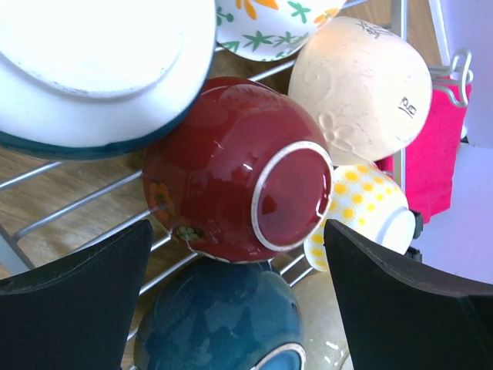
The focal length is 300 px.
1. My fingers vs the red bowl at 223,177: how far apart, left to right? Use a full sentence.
I need to move sideways to line up with the red bowl at 223,177, and the move is 5 millimetres left.
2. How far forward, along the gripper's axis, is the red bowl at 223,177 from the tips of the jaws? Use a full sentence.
Looking down the gripper's axis, the fingertips are behind the red bowl at 223,177 by 11 millimetres.
